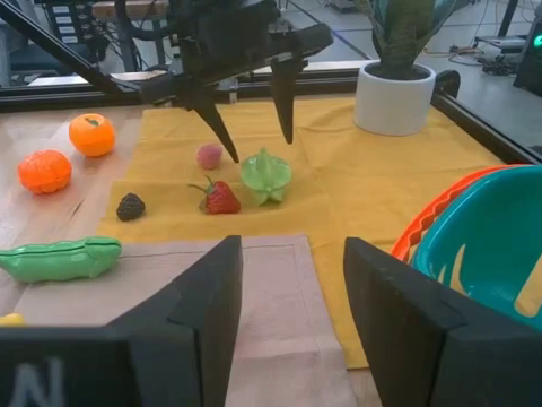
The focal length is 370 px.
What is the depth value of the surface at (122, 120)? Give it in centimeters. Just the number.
55.1
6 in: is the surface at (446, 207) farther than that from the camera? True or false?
true
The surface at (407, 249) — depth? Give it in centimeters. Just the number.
20.1
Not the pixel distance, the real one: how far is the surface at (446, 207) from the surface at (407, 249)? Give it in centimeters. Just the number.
5.3
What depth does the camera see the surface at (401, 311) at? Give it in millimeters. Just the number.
73
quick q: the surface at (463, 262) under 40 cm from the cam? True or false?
true
